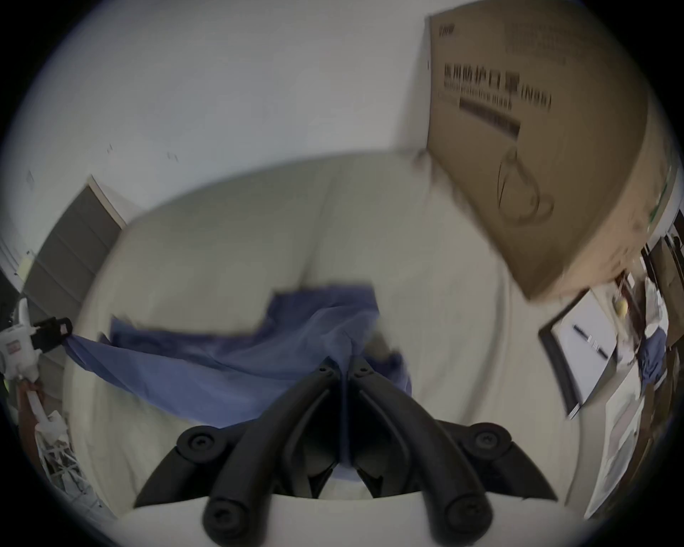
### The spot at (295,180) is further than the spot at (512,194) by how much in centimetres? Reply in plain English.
Close to 19.7cm.

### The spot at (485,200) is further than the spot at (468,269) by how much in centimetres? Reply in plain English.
Close to 6.8cm.

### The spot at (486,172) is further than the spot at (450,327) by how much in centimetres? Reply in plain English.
Close to 8.7cm.

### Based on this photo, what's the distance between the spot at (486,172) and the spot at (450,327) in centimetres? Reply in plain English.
Best guess: 32.4cm.

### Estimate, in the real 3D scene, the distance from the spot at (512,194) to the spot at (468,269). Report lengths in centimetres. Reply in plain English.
That's roughly 16.8cm.

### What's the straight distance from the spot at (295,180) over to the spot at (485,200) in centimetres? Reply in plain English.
Somewhere around 42.7cm.

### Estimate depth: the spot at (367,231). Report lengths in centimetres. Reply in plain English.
Close to 32.2cm.

